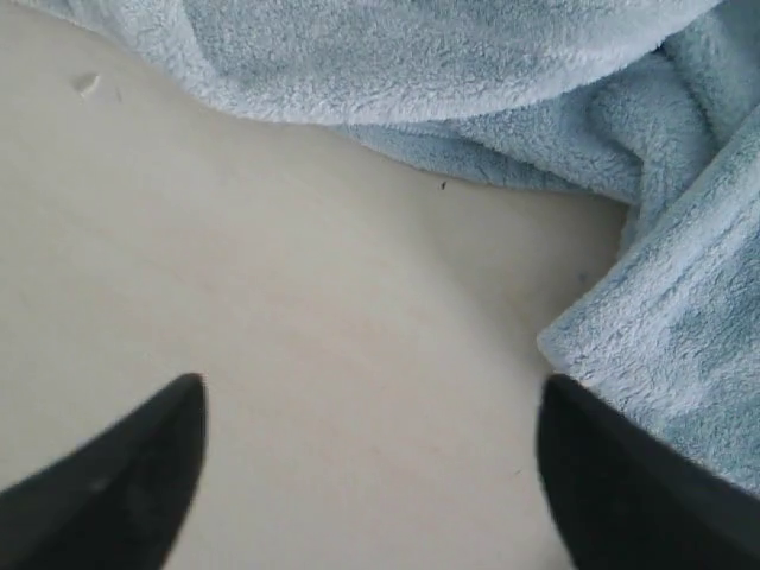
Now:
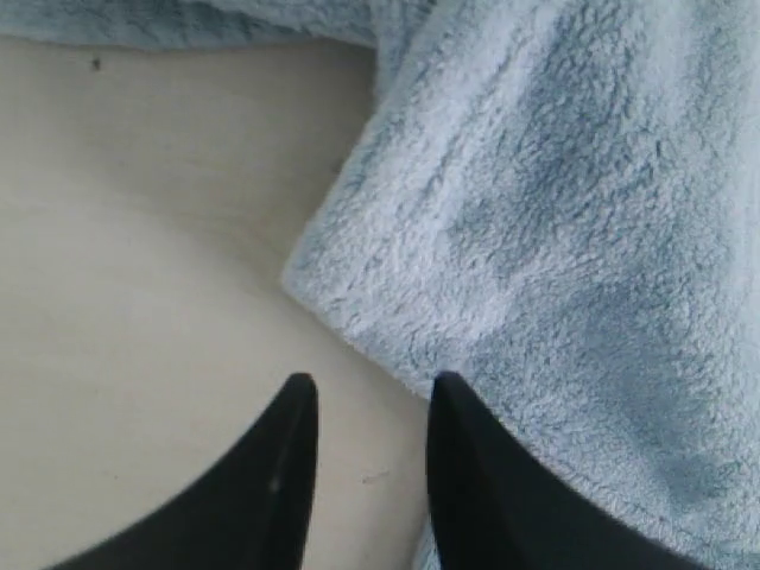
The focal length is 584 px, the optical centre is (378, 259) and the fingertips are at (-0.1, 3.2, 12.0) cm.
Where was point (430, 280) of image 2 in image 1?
[651, 359]
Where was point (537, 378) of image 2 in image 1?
[717, 456]
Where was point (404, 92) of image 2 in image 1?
[662, 233]
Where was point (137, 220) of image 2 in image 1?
[439, 283]
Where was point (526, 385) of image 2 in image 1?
[708, 459]
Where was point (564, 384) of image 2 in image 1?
[739, 466]
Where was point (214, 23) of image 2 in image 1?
[526, 174]
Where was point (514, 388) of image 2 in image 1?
[698, 459]
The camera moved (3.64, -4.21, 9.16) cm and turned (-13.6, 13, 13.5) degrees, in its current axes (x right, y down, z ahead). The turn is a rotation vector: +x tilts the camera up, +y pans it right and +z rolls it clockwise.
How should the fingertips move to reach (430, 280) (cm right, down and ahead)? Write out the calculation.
Same point in image 1: (651, 359)
Lens distortion: small
With the camera's turn undone = (651, 359) rotated by (13.6, -13, -13.5) degrees = (502, 171)
Shift in y = 171 - 280 = -109 px
Pixels from centre = 171 - 259 = -88 px
Depth = (focal length × move down - pixels from centre × move ahead) / shift = (584 × (-4.21) - (-88) × 9.16) / (-109) = (-2458.64 - (-806.08)) / (-109) = -1652.56 / (-109) = 15.2 cm
Right of the camera = (x - centre x) × depth / focal length = (430 - 378) × 15.2 / 584 = 1.4 cm
Down from the camera = (y - centre y) × depth / focal length = (280 - 259) × 15.2 / 584 = 0.5 cm
Offset = (right, down, depth) - fingertips = (1.4, 0.5, 15.2) - (-0.1, 3.2, 12.0) = (1.5, -2.7, 3.2) cm
If I closed now, would that point be between the fingertips? no
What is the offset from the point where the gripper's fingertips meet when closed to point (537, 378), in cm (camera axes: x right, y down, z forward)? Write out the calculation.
Same point in image 1: (717, 456)
Lens distortion: small
With the camera's turn undone = (717, 456) rotated by (13.6, -13, -13.5) degrees = (567, 241)
Shift in y = 241 - 378 = -137 px
Pixels from centre = 241 - 259 = -18 px
Depth = (focal length × move down - pixels from centre × move ahead) / shift = (584 × (-4.21) - (-18) × 9.16) / (-137) = (-2458.64 - (-164.88)) / (-137) = -2293.76 / (-137) = 16.7 cm
Right of the camera = (x - centre x) × depth / focal length = (537 - 378) × 16.7 / 584 = 4.5 cm
Down from the camera = (y - centre y) × depth / focal length = (378 - 259) × 16.7 / 584 = 3.4 cm
Offset = (right, down, depth) - fingertips = (4.5, 3.4, 16.7) - (-0.1, 3.2, 12.0) = (4.6, 0.2, 4.7) cm
If I closed now, would that point be between the fingertips? no
